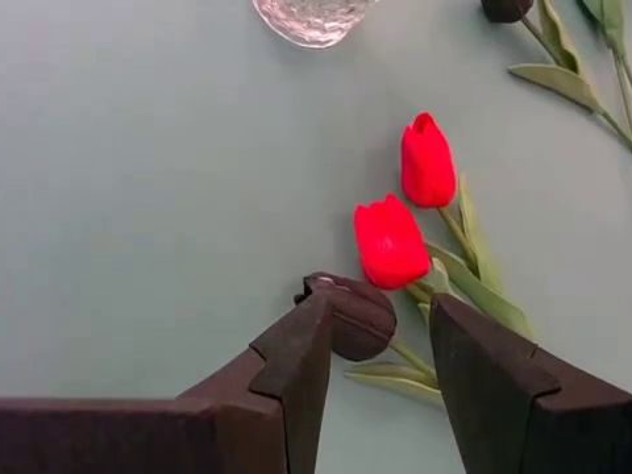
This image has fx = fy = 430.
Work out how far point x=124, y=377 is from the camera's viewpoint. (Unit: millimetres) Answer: 170 millimetres.
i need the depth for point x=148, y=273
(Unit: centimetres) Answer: 18.1 centimetres.
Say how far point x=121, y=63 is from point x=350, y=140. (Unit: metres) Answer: 0.113 metres.
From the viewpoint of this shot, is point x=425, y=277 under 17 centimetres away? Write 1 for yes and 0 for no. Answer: 0
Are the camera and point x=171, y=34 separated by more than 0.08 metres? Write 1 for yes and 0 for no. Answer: 1
